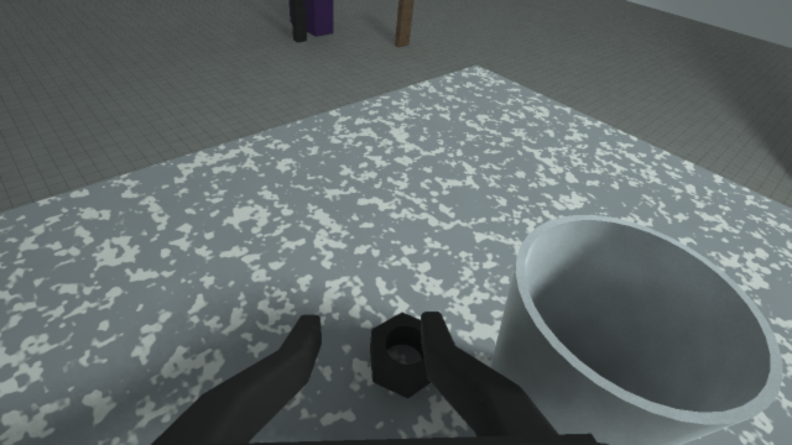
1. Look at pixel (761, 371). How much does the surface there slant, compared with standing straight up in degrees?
7
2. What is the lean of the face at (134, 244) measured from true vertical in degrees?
90
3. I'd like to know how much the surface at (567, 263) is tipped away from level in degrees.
83
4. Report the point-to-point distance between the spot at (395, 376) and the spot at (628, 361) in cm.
9.9
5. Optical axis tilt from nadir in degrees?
48
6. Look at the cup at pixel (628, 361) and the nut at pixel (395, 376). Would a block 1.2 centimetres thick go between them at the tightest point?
Yes.
